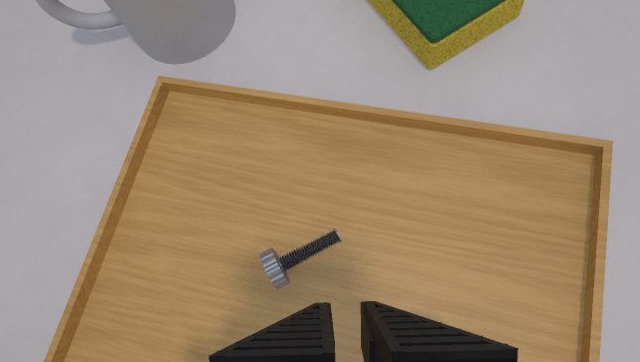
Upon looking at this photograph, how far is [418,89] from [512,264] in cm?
10.6

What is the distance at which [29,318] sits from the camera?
258mm

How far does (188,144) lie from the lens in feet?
0.914

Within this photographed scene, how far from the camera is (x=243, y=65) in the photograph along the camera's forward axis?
0.296 meters

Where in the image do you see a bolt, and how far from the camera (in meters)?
(298, 256), 0.233 meters

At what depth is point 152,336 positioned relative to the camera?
0.242 m

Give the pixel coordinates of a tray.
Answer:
(301,177)

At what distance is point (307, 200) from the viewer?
256mm

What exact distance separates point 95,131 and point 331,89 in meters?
0.146

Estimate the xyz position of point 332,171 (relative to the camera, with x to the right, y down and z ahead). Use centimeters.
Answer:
(0.6, -0.5, 26.0)

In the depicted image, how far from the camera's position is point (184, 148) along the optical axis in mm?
278

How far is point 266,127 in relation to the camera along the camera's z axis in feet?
0.903

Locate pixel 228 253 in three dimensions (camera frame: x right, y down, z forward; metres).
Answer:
(-0.047, 0.038, 0.252)

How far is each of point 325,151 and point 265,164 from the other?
0.034 m

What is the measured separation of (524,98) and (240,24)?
6.85 inches

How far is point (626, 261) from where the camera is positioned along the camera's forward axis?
22.7 cm
